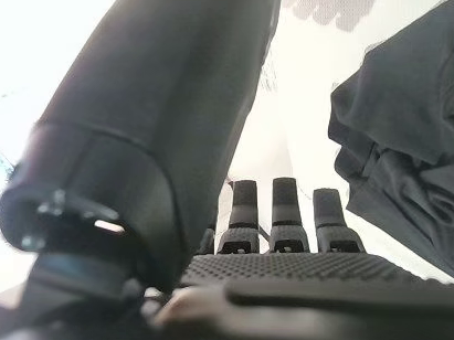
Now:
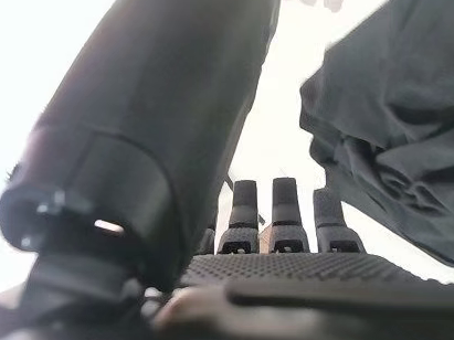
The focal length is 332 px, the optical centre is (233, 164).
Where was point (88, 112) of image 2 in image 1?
on the gripper
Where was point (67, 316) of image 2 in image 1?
on the gripper
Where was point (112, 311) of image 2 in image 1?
on the gripper
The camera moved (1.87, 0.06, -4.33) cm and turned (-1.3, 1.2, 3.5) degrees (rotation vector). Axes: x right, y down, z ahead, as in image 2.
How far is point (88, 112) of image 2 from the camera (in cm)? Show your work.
In image 1: it moves with the camera, so can't triangulate
Estimated depth: about 4.4 cm
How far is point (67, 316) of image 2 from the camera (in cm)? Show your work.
In image 1: it moves with the camera, so can't triangulate
Estimated depth: about 4.7 cm
